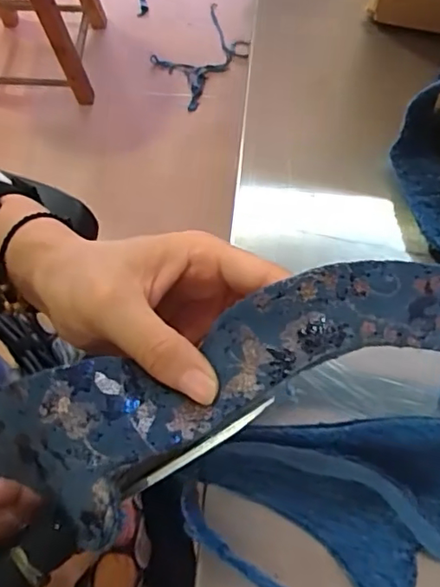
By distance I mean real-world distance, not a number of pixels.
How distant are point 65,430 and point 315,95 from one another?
0.50 m

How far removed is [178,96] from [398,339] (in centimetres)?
128.4

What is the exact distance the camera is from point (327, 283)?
20.9 centimetres

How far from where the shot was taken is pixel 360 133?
612mm

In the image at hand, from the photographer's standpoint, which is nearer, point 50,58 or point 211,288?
point 211,288

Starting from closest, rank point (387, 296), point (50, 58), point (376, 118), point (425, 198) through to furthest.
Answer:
1. point (387, 296)
2. point (425, 198)
3. point (376, 118)
4. point (50, 58)

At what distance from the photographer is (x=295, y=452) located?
0.26m

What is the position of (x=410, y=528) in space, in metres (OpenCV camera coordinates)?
(0.079, 0.096, 0.250)

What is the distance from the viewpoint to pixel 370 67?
21.88 inches

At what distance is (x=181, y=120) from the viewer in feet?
4.56

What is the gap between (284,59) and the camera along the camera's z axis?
0.58 metres

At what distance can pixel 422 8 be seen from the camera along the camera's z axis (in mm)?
339

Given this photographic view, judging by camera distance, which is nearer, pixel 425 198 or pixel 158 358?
pixel 158 358

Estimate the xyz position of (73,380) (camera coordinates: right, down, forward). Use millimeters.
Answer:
(-55, 32, 215)

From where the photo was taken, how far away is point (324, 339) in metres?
0.21

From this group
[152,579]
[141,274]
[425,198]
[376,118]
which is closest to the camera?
[141,274]

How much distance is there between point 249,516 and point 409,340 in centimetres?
41.0

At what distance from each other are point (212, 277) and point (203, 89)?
1218 mm

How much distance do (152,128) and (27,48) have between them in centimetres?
44.6

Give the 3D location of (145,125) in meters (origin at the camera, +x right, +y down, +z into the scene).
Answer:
(-0.195, -0.440, 1.418)

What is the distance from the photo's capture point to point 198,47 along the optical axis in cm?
140.4

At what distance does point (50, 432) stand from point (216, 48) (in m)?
1.37
